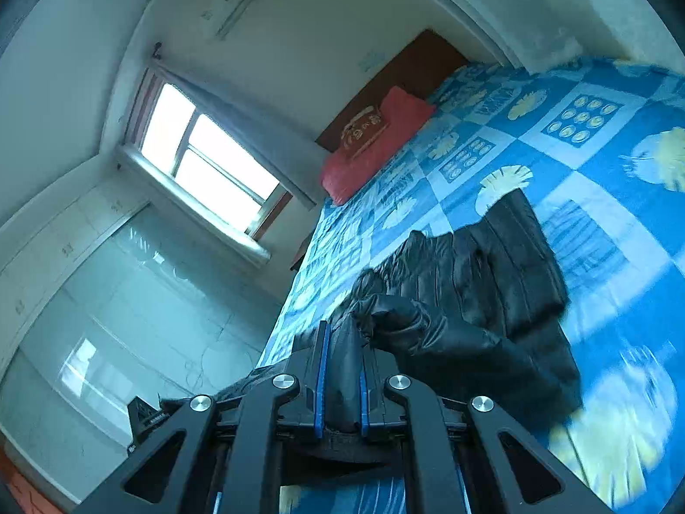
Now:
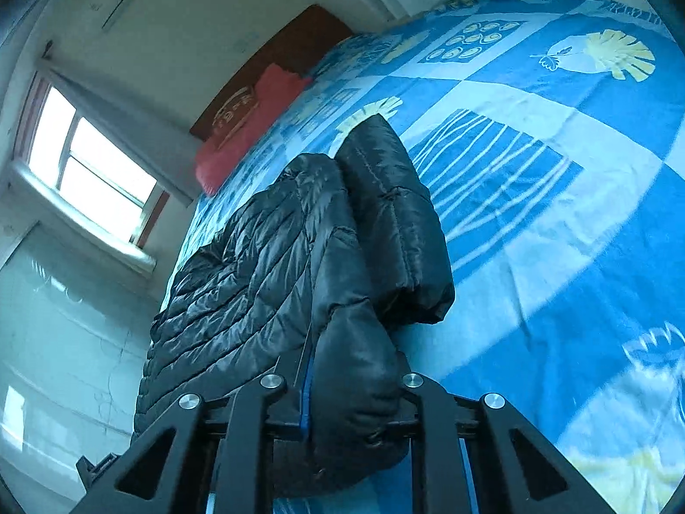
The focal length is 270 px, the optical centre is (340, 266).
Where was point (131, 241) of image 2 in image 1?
[246, 232]
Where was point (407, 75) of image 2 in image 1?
[533, 145]
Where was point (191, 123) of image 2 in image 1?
[317, 134]
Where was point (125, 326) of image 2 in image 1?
[230, 309]
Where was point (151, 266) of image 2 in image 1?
[265, 259]
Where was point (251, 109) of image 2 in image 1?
[380, 130]
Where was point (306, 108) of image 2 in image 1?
[440, 143]
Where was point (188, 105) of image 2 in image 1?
[314, 116]
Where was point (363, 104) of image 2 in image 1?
[500, 164]
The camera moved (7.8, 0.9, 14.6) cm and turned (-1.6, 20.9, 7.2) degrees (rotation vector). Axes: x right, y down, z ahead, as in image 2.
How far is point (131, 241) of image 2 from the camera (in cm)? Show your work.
Same point in image 1: (246, 232)
Lens distortion: too large to triangulate
Depth by eye ≈ 182.9 cm
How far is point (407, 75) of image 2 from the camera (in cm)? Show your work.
Same point in image 1: (533, 145)
Lens distortion: too large to triangulate
Depth by eye ≈ 30.6 cm
